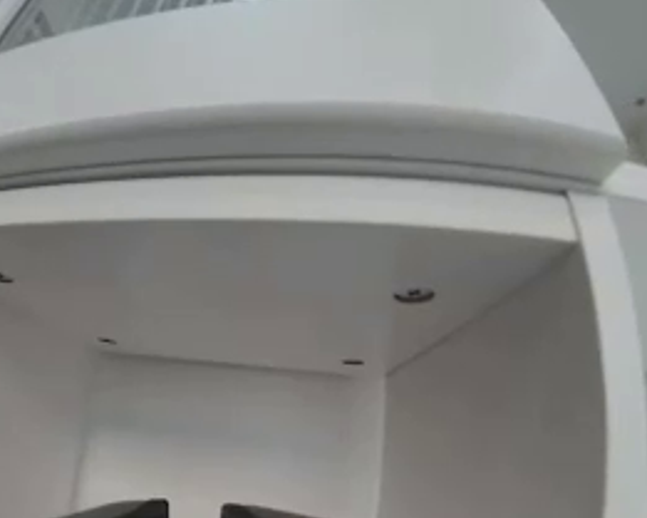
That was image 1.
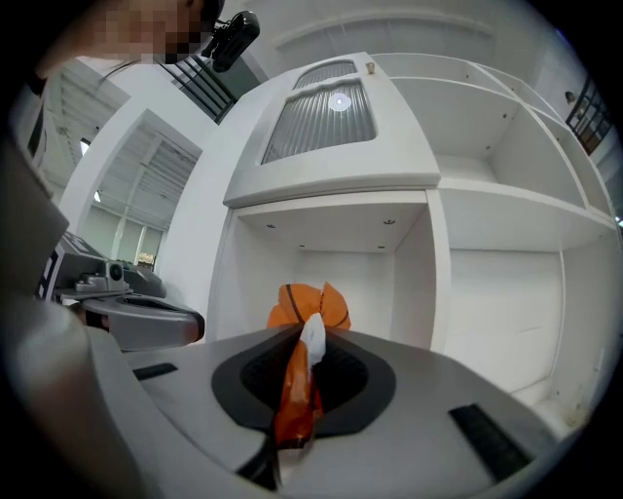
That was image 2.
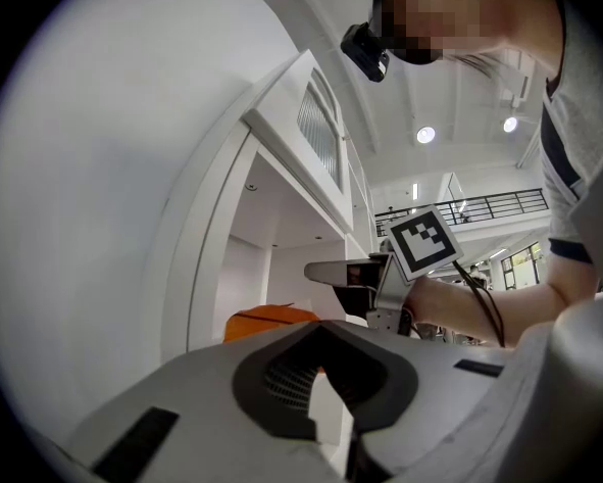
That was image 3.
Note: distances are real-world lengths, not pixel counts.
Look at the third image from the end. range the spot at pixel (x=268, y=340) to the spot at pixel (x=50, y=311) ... 13.3 centimeters
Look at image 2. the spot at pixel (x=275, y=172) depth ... 18.8 centimeters
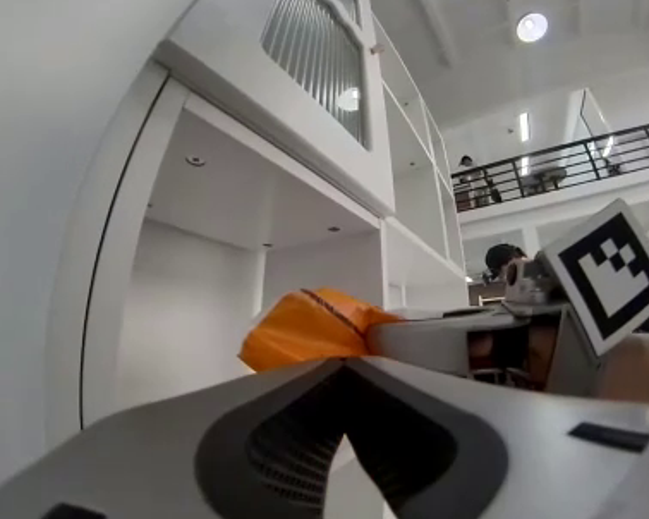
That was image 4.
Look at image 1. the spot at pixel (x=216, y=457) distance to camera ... 26.3 centimeters
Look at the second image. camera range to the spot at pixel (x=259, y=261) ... 26.6 centimeters
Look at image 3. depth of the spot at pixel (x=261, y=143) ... 14.8 centimeters
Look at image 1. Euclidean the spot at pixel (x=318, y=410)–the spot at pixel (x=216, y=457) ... 9.1 centimeters
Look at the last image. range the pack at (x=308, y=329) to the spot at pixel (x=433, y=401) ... 11.5 centimeters
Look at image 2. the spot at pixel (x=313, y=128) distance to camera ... 19.5 centimeters
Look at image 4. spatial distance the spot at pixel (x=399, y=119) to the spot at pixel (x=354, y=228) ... 44.1 centimeters
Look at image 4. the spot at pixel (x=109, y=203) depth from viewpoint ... 9.8 centimeters
